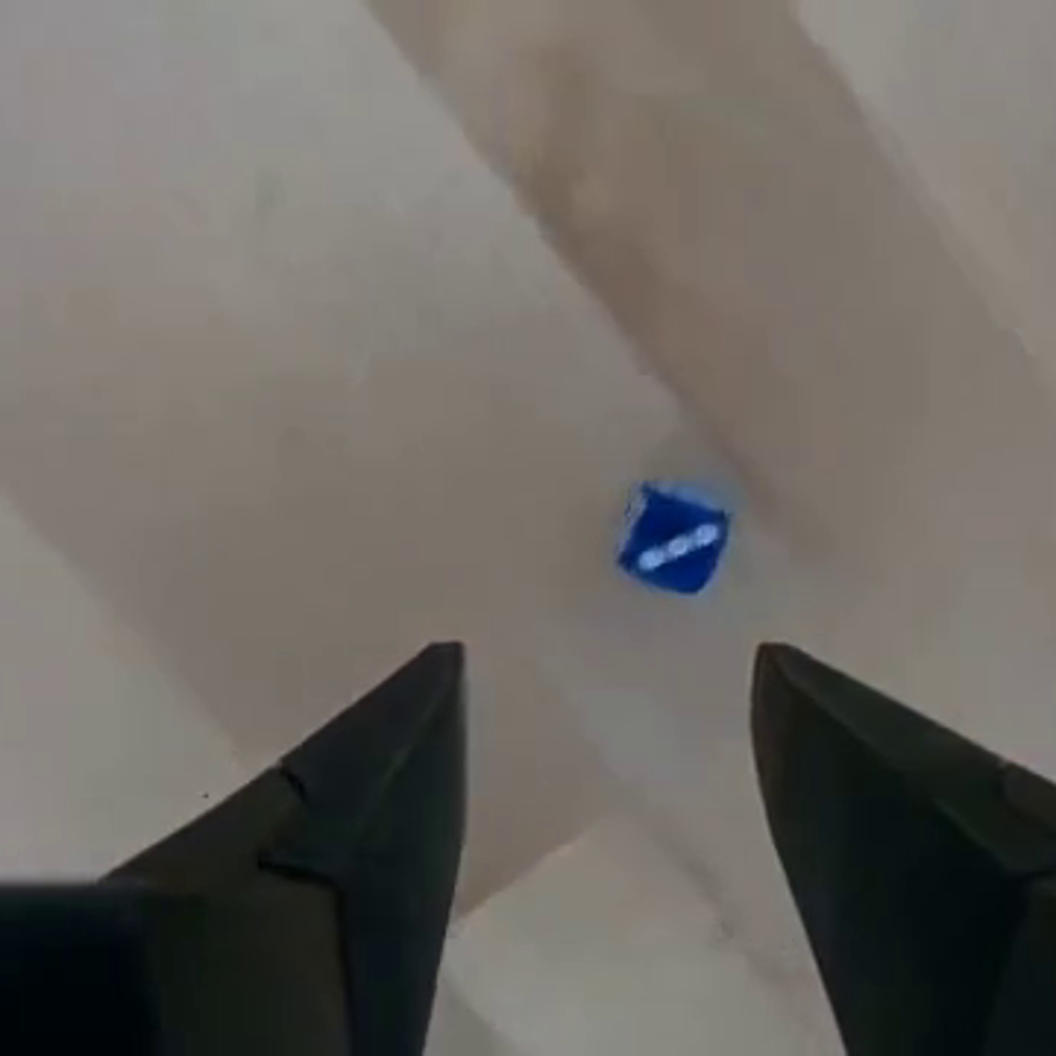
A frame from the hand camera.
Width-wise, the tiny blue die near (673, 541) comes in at 1.5 cm.
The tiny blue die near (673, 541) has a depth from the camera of 14.8 cm.
